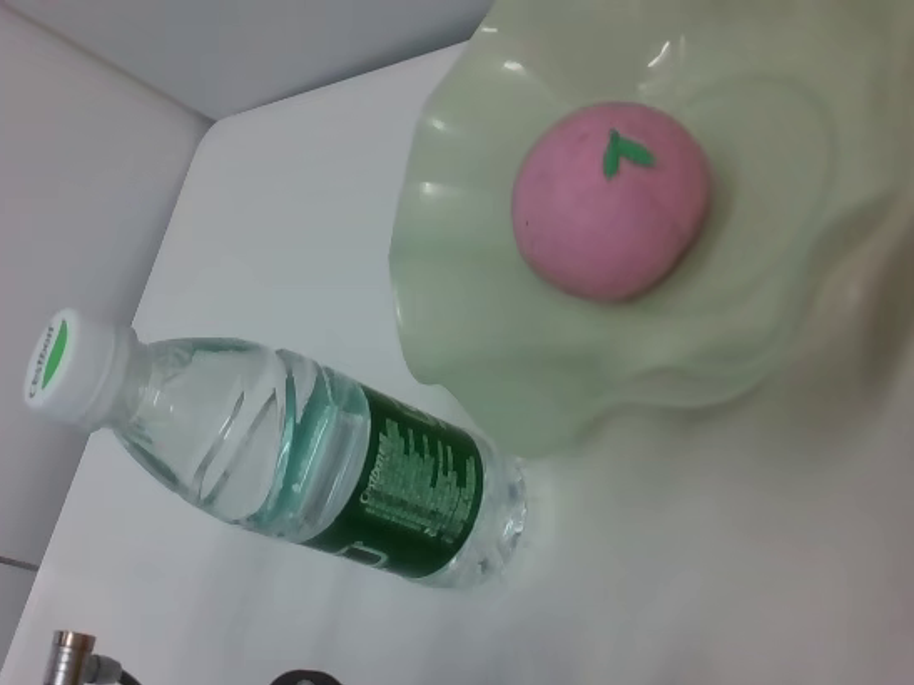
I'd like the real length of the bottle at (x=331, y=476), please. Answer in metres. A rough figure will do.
Around 0.18 m long.
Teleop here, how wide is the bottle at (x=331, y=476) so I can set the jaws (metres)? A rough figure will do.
Around 0.06 m, I'd say.
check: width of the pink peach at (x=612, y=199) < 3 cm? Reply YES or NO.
NO
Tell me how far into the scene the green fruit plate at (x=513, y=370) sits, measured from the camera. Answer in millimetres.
354 mm or so.
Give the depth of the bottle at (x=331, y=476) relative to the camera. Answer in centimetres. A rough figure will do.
About 32 cm from the camera.
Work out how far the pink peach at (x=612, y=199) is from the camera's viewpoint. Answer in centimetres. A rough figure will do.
It's about 33 cm away.
